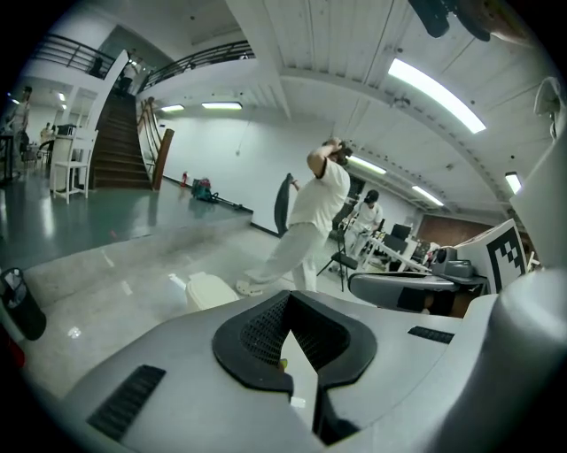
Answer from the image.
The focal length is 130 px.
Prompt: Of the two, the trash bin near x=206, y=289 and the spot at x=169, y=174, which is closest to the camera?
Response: the trash bin near x=206, y=289

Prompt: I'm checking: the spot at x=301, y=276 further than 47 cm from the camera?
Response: yep

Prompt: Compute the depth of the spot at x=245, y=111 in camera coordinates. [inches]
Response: 103.7 in

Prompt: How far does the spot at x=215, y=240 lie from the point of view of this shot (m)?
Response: 1.839 m

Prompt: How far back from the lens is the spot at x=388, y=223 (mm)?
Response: 4333 mm

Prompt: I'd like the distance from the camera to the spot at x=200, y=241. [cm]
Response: 159.4 cm

